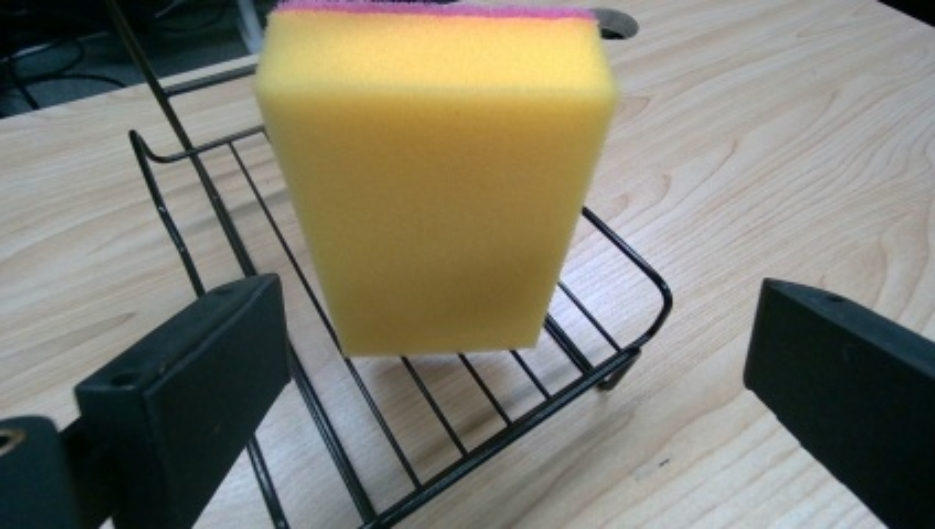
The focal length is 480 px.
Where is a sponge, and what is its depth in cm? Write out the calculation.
Pixel: (435, 175)
Opposite edges: (285, 176), (587, 189)
Apparent size = sqrt((587 - 285)^2 + (189 - 176)^2) = 302 px
Actual size: about 6.6 cm
Distance from the camera = focal length * actual size / apparent size = 480 * 6.6 / 302 = 10.5 cm
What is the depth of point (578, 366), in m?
0.21
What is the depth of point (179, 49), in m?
1.43
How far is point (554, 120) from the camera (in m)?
0.09
